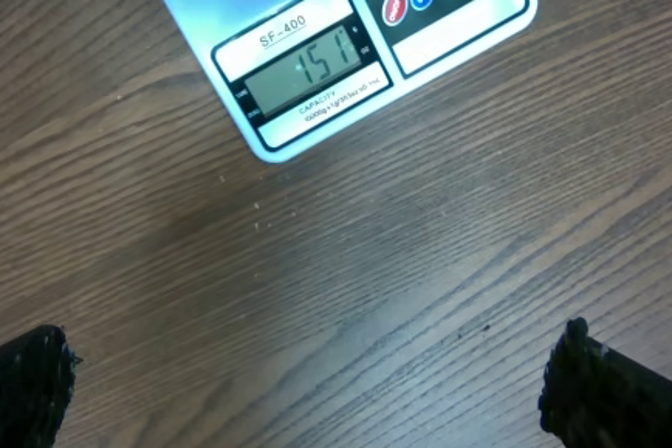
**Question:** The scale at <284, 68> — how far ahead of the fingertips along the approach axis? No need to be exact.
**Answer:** The scale at <284, 68> is 16 cm ahead.

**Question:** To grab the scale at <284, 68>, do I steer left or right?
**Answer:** Left, no doubt.

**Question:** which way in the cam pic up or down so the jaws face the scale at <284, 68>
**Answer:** It has to go up to point at the scale at <284, 68>.

